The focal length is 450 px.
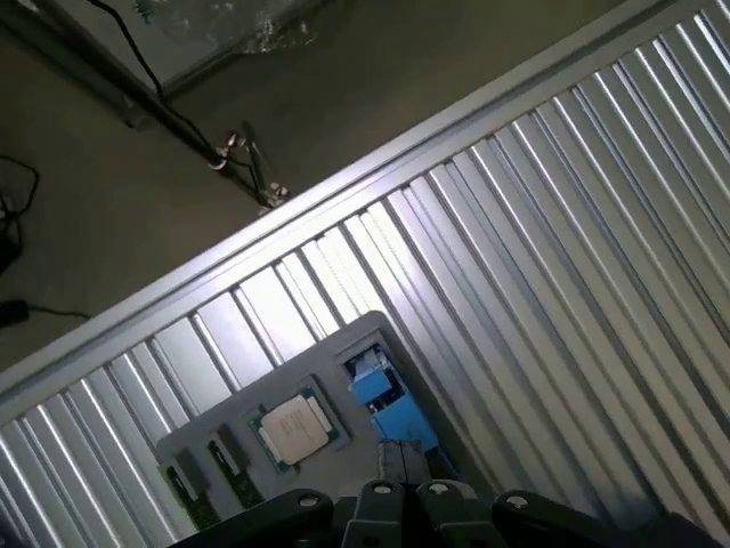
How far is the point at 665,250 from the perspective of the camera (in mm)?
358

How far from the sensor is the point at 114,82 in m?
0.329

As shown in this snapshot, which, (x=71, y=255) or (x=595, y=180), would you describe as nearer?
(x=595, y=180)

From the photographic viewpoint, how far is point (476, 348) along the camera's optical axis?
0.355 meters

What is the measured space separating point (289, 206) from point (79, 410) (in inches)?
9.21

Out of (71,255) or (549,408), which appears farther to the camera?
(71,255)

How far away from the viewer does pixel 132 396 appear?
0.355 meters

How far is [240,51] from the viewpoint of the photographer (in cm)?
113.1

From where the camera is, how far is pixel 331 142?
1.198 meters

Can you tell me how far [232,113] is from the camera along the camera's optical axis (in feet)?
3.966

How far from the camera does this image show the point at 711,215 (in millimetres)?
362

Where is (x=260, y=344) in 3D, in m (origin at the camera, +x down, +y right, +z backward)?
(0.051, -0.082, -0.356)

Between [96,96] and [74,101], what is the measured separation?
7.6cm

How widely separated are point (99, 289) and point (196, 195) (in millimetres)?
359

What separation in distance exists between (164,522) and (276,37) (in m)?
1.126

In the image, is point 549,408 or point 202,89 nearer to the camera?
point 549,408

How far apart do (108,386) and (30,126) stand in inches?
48.89

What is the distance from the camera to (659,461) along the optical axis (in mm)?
350

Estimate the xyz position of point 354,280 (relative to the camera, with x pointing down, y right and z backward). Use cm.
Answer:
(0.1, -0.8, -35.9)

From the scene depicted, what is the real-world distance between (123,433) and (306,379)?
0.155 metres

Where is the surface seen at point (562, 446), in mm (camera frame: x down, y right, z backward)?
(132, 156, -351)
